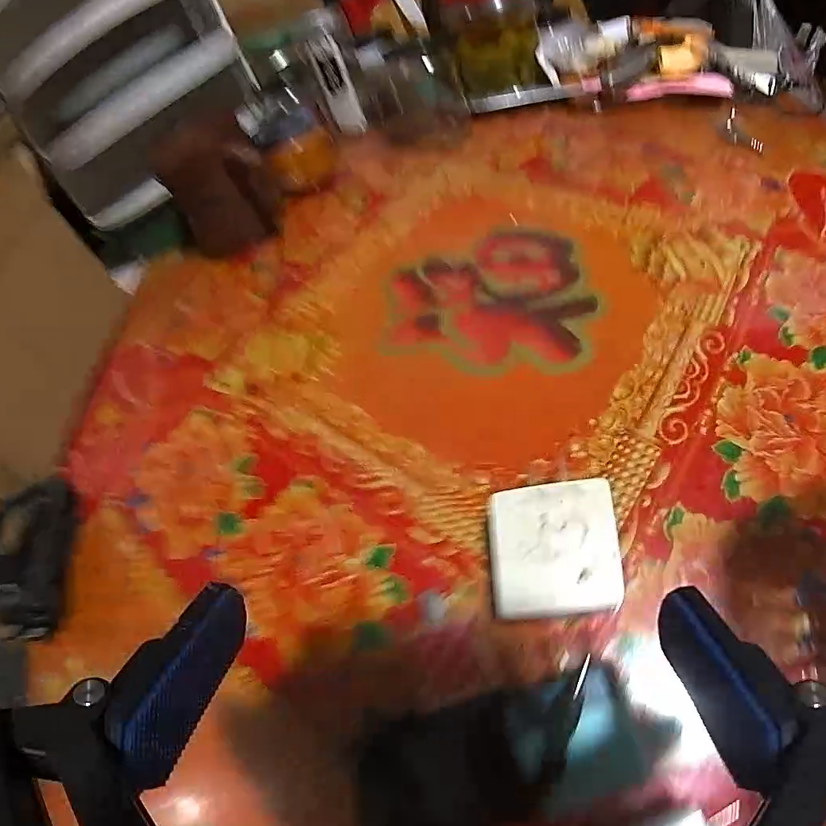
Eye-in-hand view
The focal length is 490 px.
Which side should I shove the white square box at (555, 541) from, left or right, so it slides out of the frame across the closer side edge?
left
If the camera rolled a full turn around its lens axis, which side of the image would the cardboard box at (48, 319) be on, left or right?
left
